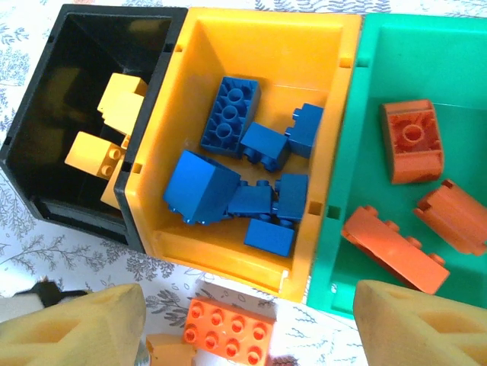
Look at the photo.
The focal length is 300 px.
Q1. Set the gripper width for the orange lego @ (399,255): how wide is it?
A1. 22 mm

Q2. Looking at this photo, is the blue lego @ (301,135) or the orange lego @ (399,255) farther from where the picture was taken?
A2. The blue lego

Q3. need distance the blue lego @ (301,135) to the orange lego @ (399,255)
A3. 102 mm

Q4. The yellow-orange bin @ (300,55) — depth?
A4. 214 mm

